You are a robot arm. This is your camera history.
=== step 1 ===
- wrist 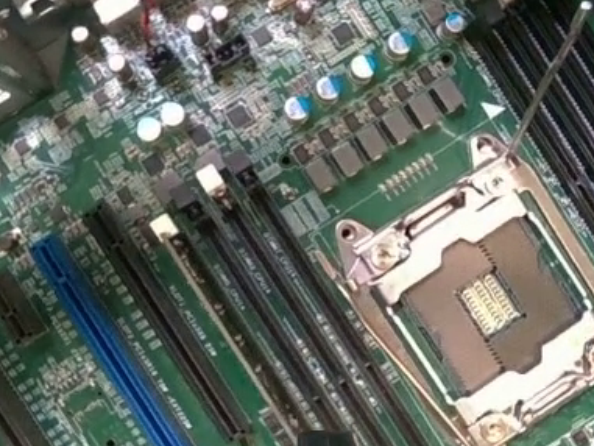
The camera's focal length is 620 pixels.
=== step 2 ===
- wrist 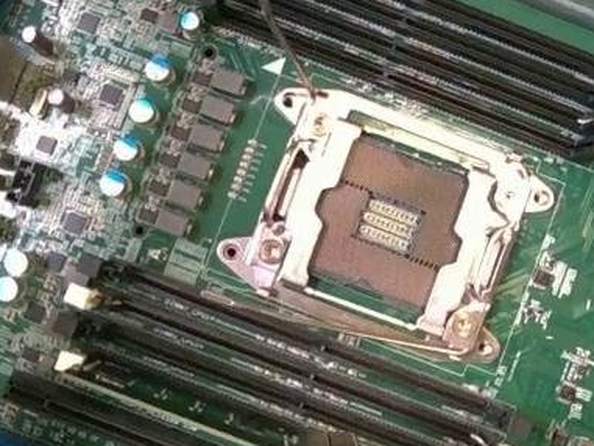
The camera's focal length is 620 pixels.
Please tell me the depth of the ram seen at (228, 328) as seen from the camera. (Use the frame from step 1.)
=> Around 20.6 cm.
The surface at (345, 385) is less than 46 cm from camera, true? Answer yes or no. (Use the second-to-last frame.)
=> Yes.
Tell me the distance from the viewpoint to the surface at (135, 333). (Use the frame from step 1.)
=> Around 20.8 cm.
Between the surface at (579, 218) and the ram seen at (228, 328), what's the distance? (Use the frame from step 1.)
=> Around 12.8 cm.
